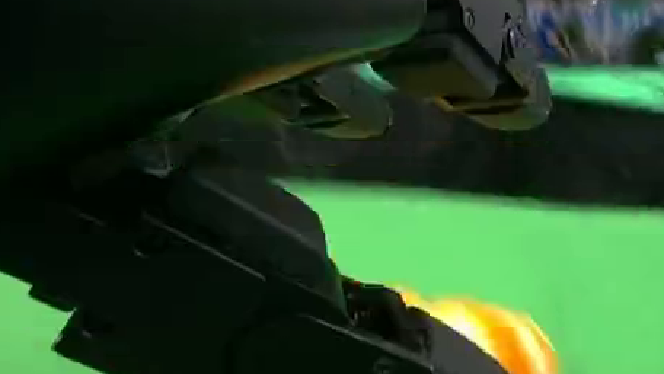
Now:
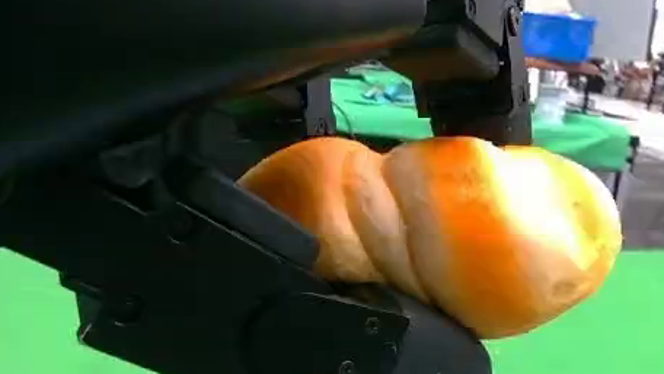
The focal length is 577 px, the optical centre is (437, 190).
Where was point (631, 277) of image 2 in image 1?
out of view
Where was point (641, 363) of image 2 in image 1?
out of view
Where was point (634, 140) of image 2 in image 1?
out of view
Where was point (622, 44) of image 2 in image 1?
out of view
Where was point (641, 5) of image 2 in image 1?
out of view
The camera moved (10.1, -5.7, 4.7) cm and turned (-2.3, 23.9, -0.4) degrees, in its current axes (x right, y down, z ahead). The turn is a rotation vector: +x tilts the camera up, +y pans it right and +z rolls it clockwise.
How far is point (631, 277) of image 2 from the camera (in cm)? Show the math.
Match in image 1: out of view, so can't triangulate
Depth by eye ~ 51.5 cm
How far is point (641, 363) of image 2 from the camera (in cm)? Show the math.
Match in image 1: out of view, so can't triangulate
Depth by eye ~ 37.0 cm
